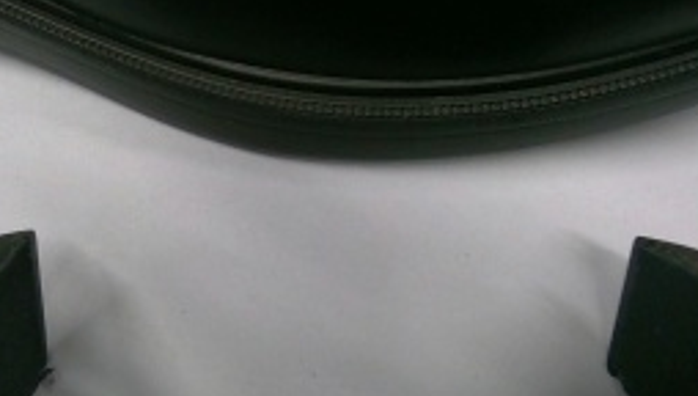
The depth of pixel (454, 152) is 6 inches.
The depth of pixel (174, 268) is 5 inches.
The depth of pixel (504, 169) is 6 inches.
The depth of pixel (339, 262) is 5 inches.
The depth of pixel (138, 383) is 5 inches.
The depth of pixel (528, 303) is 5 inches.
